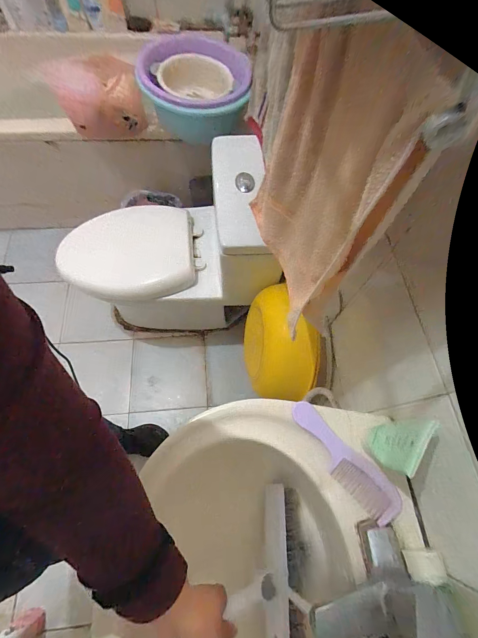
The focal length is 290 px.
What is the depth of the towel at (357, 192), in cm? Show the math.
Endpoints: (397, 19), (317, 325)
True size ≈ 40.3 cm
Size in the image = √((397 - 317)² + (325 - 19)²) = 316 px
Distance = focal length · true size / size in the image = 290 · 40.3 / 316 = 37.0 cm
